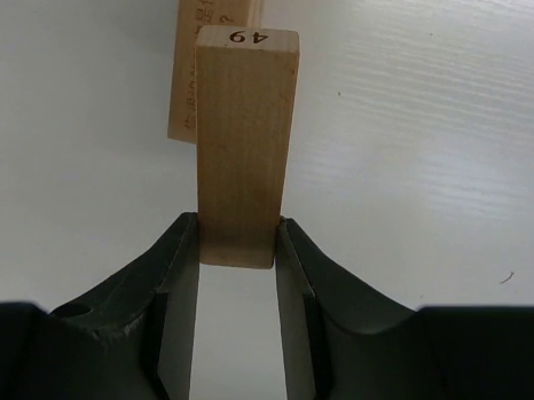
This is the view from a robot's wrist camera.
Input: Confirm or deny: the wood block located at (246, 67) is wider than 0.04 m. Answer in JSON.
Output: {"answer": false}
Input: How far does the wood block located at (246, 67) lie from the point of view of this shot, in m? A rough figure will do. Answer in JSON.
Output: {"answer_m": 0.11}
